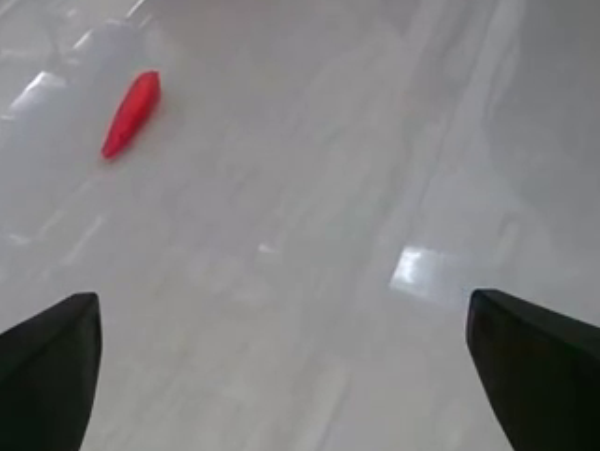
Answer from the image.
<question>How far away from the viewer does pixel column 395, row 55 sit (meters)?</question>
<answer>0.339 m.</answer>
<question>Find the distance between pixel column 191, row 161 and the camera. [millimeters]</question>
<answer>305 mm.</answer>
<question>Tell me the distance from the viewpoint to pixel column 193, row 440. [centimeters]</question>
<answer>21.7 cm.</answer>
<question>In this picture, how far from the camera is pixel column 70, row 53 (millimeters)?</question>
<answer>377 mm.</answer>
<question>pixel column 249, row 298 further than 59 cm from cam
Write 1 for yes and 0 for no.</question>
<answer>0</answer>
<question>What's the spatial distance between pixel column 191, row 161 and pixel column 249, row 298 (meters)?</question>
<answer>0.089 m.</answer>
